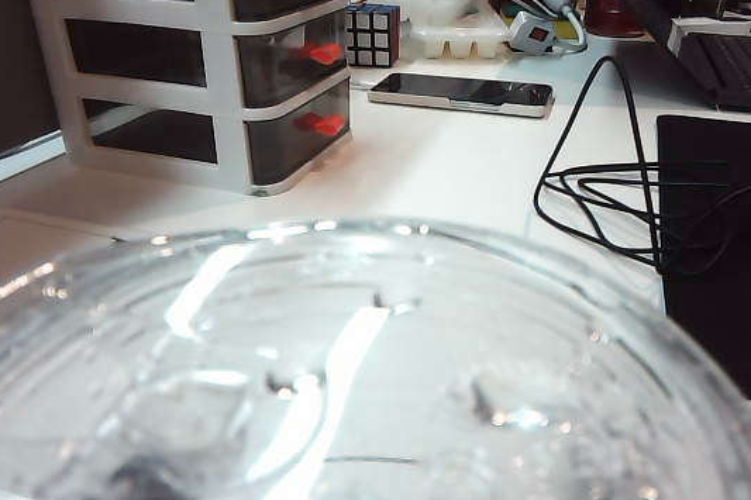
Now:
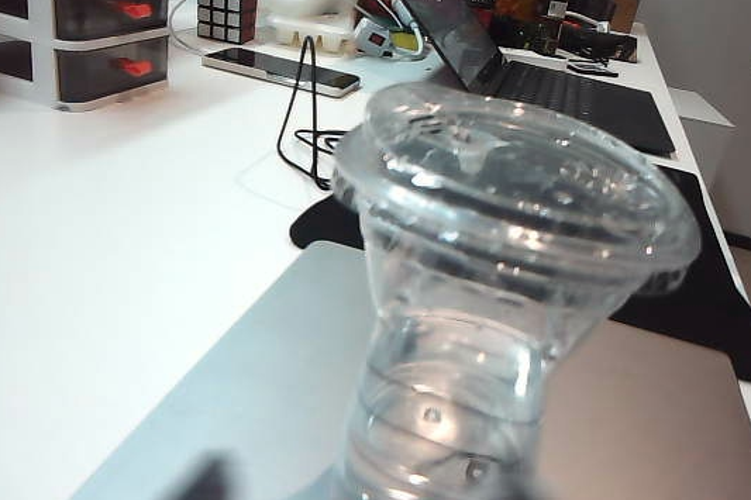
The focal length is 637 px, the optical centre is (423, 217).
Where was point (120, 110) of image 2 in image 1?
[323, 183]
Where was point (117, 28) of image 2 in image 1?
[304, 79]
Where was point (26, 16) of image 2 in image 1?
[203, 83]
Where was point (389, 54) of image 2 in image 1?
[550, 49]
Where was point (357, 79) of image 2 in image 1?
[550, 89]
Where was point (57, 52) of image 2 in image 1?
[247, 125]
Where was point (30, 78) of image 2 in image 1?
[213, 160]
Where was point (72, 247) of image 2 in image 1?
[397, 443]
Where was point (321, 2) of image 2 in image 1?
[466, 1]
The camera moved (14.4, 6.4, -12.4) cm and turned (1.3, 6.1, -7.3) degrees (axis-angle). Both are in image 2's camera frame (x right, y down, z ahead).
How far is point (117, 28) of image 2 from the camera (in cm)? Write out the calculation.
In image 1: (304, 79)
Lens distortion: small
Corrected for the turn = (304, 79) rotated by (-1.3, -6.1, 7.3) degrees = (251, 72)
Disparity in x = 251 - 117 = 134 px
Pixels from centre = 251 - 423 = -172 px
Depth = (focal length × move right - pixels from centre × move ahead) / disparity = (637 × 14.4 - (-172) × (-12.4)) / 134 = (9172.8 - 2132.8) / 134 = 7040 / 134 = 52.5 cm
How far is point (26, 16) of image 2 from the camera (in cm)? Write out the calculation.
In image 1: (203, 83)
Lens distortion: small
Corrected for the turn = (203, 83) rotated by (-1.3, -6.1, 7.3) degrees = (144, 60)
Disparity in x = 144 - 26 = 118 px
Pixels from centre = 144 - 423 = -279 px
Depth = (focal length × move right - pixels from centre × move ahead) / disparity = (637 × 14.4 - (-279) × (-12.4)) / 118 = (9172.8 - 3459.6) / 118 = 5713.2 / 118 = 48.4 cm
